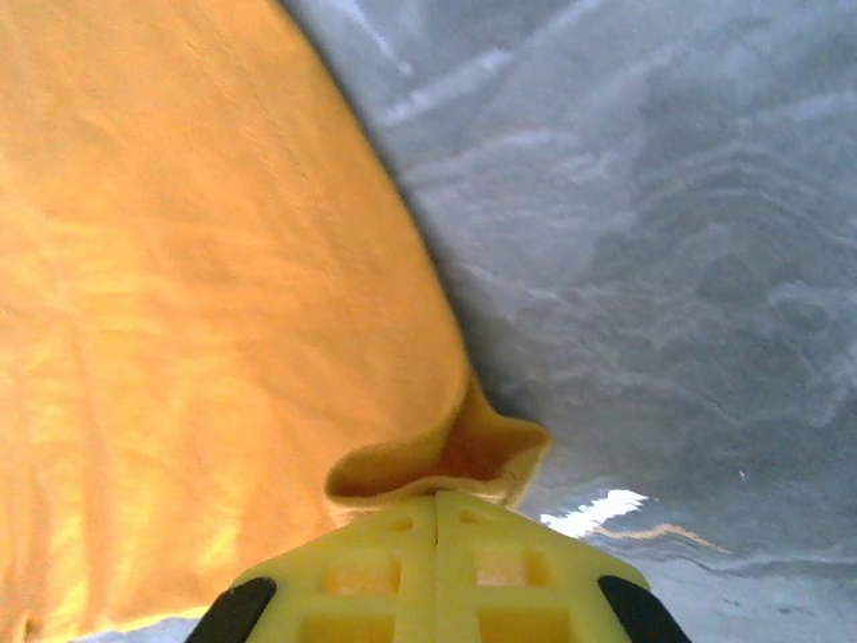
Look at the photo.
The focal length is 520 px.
To be in line with the fabric at (x=236, y=374), the fingertips should slide 4.9 centimetres left.
Along the gripper's pointing direction, the fabric at (x=236, y=374) lies ahead of the fingertips by 4.3 centimetres.
